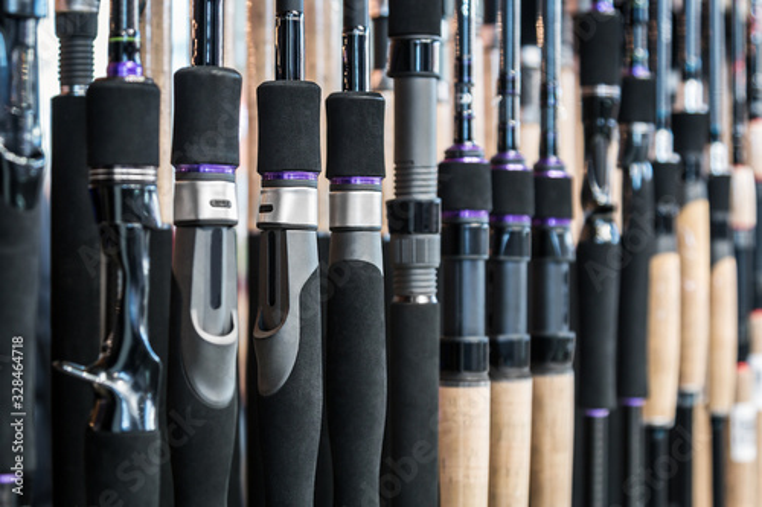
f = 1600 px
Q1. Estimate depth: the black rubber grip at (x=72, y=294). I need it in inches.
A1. 28.9

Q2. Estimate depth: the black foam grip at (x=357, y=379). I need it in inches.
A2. 30.2

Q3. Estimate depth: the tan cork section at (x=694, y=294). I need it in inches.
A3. 39.9

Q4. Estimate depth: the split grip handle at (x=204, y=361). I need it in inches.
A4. 28.1

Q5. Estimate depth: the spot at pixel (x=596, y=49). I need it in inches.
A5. 36.6

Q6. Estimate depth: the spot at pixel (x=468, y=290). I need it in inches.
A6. 32.9

